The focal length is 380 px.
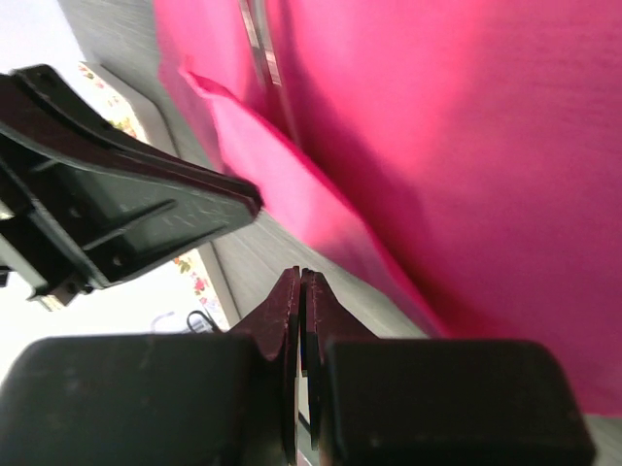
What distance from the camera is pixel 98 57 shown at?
36.9 centimetres

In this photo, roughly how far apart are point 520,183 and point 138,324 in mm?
831

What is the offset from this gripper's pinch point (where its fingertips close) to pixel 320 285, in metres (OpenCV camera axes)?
(0.005, -0.001, -0.029)

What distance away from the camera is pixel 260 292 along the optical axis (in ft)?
0.923

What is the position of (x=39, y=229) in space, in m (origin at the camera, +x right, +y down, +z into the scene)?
(-0.126, -0.001, 0.174)

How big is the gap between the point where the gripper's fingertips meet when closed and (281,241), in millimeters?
47

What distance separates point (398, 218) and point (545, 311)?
4.0 cm

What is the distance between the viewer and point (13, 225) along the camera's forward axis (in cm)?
16.5

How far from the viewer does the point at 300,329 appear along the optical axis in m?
0.096

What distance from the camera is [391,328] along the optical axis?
0.460 ft

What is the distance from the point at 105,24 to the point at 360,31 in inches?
11.03

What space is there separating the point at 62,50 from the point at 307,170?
536mm

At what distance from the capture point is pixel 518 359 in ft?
0.109

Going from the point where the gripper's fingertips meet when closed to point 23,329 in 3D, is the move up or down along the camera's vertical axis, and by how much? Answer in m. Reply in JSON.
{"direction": "down", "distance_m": 0.145}

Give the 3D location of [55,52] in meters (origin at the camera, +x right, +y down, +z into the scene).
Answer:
(-0.329, -0.231, 0.483)

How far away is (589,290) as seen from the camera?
68 mm

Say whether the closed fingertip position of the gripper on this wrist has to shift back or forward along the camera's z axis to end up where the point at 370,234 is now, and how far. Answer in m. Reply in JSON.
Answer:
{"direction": "back", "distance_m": 0.042}

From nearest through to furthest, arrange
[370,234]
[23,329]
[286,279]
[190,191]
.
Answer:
[370,234], [286,279], [190,191], [23,329]

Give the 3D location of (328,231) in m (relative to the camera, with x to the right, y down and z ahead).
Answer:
(0.005, 0.000, 0.128)

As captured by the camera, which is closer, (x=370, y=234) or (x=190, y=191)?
(x=370, y=234)

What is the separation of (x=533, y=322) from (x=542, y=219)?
2.6cm

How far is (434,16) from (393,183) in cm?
4.0

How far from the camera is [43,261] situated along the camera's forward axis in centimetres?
17.2

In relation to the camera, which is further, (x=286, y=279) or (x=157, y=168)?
(x=157, y=168)

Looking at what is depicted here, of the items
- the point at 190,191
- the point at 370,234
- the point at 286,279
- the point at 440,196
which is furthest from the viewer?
the point at 190,191

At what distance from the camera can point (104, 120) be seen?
0.188 meters

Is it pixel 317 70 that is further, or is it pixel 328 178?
pixel 328 178
